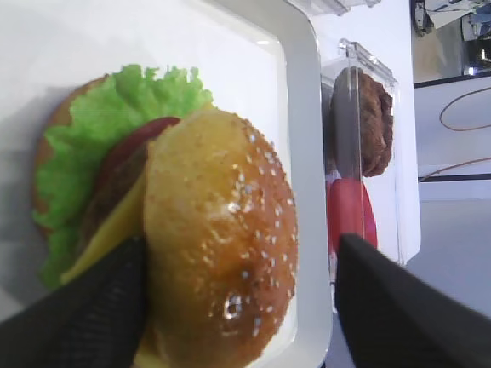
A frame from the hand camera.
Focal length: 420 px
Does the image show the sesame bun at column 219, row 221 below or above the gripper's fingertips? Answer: above
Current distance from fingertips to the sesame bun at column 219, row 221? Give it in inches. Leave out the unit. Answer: 1.0
